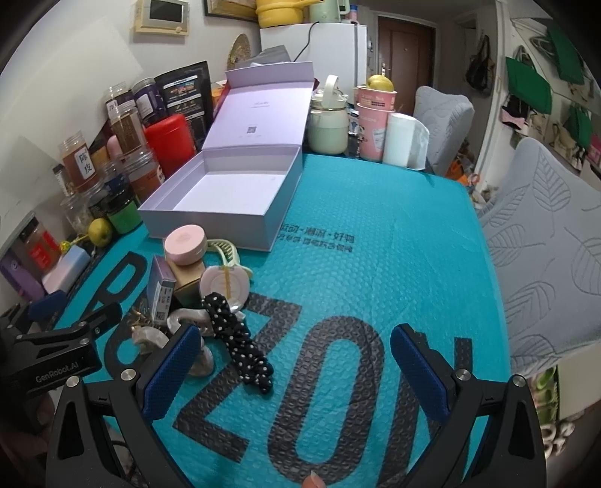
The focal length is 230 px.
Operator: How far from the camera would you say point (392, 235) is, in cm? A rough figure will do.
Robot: 31 centimetres
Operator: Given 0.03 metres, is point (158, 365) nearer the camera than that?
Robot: no
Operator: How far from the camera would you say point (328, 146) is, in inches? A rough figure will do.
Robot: 19 inches
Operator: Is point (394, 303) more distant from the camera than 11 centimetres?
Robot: yes
